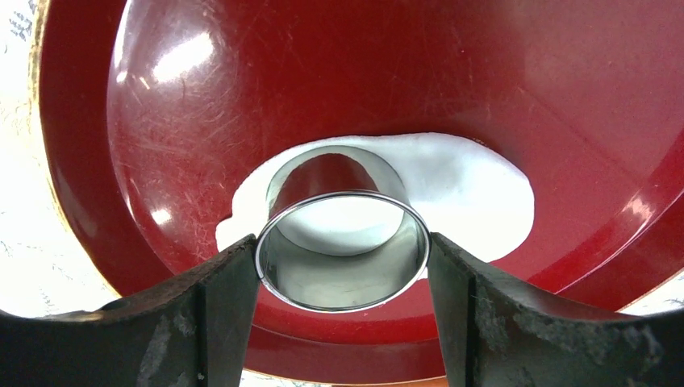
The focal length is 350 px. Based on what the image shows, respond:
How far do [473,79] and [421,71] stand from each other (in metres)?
0.021

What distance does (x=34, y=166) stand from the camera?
0.141 meters

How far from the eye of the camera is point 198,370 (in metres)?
0.085

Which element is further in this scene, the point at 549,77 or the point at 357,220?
the point at 357,220

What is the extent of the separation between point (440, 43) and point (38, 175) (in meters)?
0.170

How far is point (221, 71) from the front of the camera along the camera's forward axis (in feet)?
0.407

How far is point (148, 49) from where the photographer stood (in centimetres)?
11.6

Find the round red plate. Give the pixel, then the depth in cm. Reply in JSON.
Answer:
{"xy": [241, 97], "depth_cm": 13.1}

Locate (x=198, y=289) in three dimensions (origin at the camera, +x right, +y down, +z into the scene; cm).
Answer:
(-3.7, 2.3, 8.7)

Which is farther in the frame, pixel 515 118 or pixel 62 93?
pixel 515 118

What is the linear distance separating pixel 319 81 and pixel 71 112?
83 mm

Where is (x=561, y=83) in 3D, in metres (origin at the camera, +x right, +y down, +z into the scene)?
(0.088, -0.046, 0.140)

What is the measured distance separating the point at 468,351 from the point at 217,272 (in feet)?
0.242

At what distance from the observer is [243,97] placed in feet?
0.429

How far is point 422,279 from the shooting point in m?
0.216

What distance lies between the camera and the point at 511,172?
14.6cm

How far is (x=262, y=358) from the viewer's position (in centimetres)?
21.9

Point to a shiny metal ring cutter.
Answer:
(339, 283)

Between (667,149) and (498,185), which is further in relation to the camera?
(667,149)

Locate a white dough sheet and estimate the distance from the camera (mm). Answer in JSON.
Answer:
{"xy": [477, 193], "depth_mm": 151}
